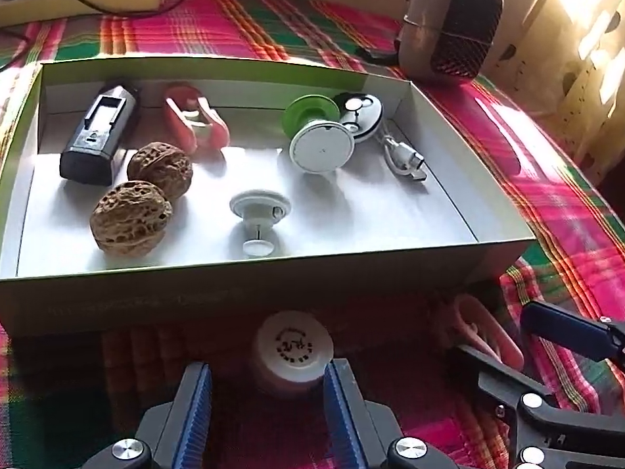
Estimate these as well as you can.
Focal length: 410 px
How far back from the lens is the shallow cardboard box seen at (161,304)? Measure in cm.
13.2 cm

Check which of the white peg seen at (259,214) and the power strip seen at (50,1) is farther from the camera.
The power strip

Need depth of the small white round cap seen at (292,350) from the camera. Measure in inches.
5.1 in

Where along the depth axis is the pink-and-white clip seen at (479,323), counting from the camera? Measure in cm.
16.2 cm

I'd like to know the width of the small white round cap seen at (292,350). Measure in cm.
2.7 cm

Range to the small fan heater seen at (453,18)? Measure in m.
0.295 m

